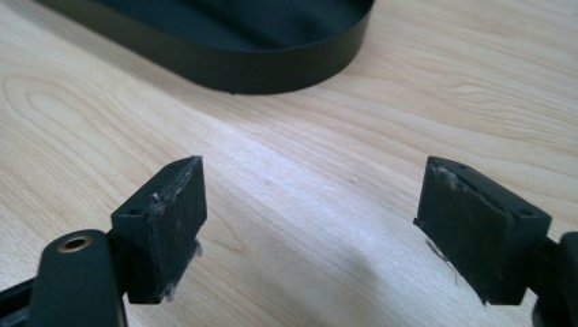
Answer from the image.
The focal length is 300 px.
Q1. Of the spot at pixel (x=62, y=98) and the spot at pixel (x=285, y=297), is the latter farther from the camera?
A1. Nope

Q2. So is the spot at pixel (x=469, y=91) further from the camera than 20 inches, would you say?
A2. Nope

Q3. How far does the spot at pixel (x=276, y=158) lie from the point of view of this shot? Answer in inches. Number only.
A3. 5.8

